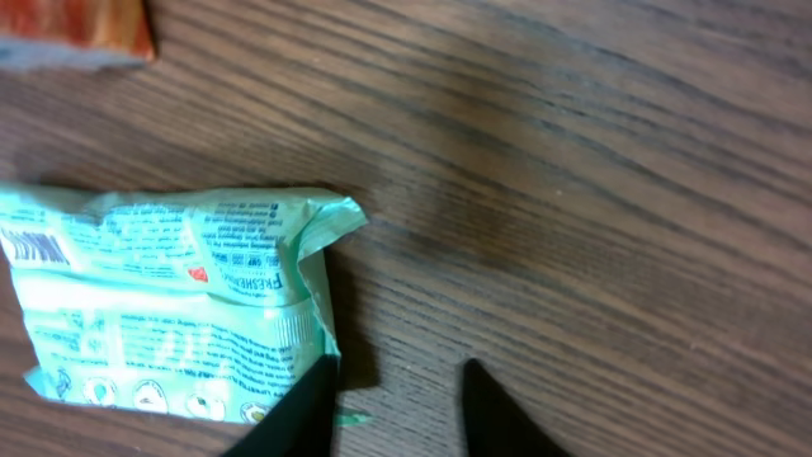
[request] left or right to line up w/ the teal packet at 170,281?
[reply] Left, that's it.
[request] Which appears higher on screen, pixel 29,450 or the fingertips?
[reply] The fingertips are higher in the picture.
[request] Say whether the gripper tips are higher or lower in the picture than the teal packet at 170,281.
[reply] In the picture, the gripper tips appear lower than the teal packet at 170,281.
